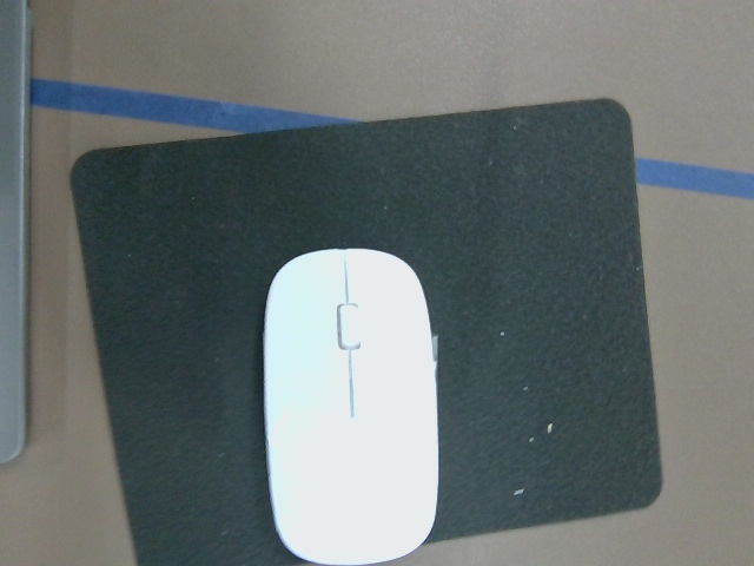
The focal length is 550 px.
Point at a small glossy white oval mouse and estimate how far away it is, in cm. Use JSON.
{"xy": [349, 359], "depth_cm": 19.2}
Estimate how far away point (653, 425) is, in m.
0.22
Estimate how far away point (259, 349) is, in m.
0.20
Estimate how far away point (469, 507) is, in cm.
21.2
